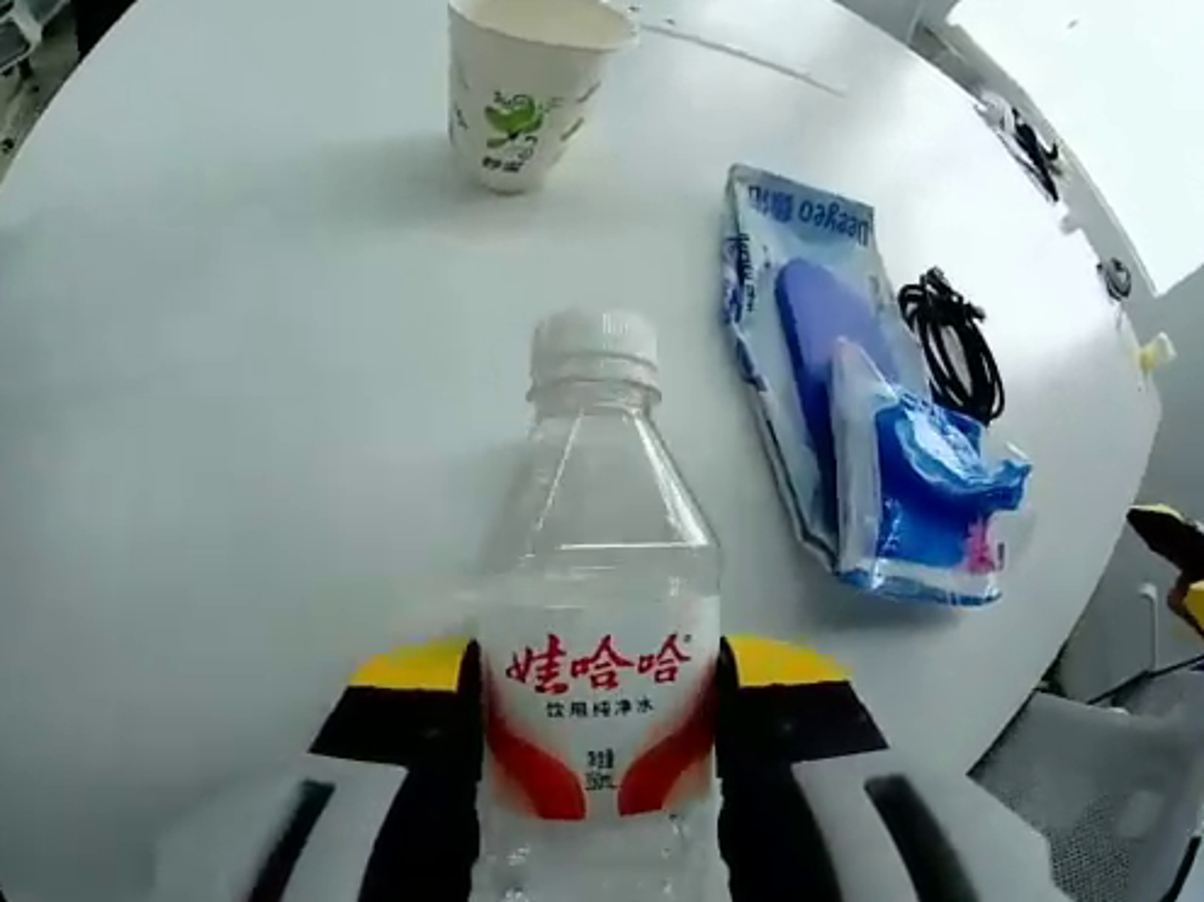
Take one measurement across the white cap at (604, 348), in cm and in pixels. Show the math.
True size ≈ 3.0 cm
Edge pixels: (533, 348), (655, 348)
Size in pixels = 655 - 533 = 122 px
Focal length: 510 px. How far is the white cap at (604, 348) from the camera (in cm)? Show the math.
Distance = focal length × true size / size in pixels = 510 × 3.0 / 122 = 12.5 cm
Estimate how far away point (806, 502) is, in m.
0.184
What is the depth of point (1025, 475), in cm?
18.7
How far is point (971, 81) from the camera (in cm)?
151.4
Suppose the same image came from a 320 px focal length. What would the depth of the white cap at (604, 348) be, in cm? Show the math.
Distance = focal length × true size / size in pixels = 320 × 3.0 / 122 = 7.9 cm
